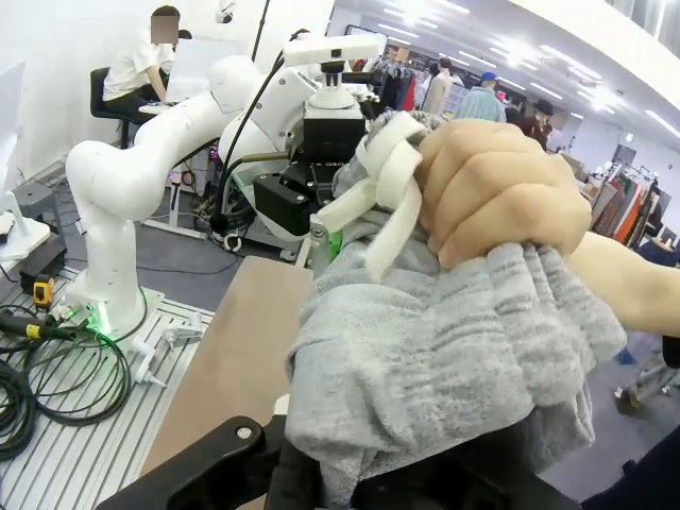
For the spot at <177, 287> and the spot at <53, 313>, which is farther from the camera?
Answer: The spot at <177, 287>.
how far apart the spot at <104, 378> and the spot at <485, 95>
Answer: 3.90 m.
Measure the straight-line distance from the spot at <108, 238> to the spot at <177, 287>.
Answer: 1.51 m.
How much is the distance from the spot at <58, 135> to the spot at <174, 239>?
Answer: 1.40 m.
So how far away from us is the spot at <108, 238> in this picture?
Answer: 0.64 m.
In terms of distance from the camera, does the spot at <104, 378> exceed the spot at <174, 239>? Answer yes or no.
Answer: No.
